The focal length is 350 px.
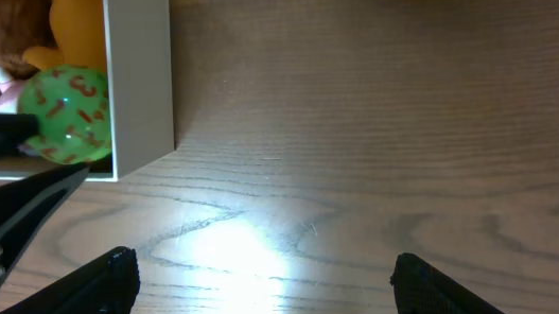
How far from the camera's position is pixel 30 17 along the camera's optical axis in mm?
227

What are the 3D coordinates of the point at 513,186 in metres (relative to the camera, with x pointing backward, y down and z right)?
(-0.298, 0.024, 0.197)

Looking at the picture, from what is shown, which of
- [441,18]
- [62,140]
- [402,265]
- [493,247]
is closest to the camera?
[402,265]

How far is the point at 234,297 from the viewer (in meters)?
0.328

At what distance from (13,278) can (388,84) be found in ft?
1.339

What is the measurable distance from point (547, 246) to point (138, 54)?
1.199 ft

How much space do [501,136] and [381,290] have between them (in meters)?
0.168

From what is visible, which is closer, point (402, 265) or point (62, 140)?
point (402, 265)

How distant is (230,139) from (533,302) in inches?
11.97

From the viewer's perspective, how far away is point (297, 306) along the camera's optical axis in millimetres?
327

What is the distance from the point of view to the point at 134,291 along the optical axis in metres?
0.095

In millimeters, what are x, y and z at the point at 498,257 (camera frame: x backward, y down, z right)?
(-310, 88, 191)

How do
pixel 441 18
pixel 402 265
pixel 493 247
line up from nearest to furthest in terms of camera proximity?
pixel 402 265, pixel 441 18, pixel 493 247

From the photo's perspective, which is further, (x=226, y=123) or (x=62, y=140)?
(x=226, y=123)

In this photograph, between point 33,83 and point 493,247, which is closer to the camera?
point 33,83

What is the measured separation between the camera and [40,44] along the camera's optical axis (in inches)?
9.51

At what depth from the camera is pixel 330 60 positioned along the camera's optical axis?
285 millimetres

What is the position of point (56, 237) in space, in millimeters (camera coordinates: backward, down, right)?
(-326, 79, -218)

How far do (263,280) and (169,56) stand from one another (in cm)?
21.9

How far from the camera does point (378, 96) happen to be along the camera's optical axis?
0.949 feet

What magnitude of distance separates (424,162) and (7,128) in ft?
0.968

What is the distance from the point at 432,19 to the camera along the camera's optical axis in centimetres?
27.6

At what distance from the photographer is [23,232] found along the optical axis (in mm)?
172
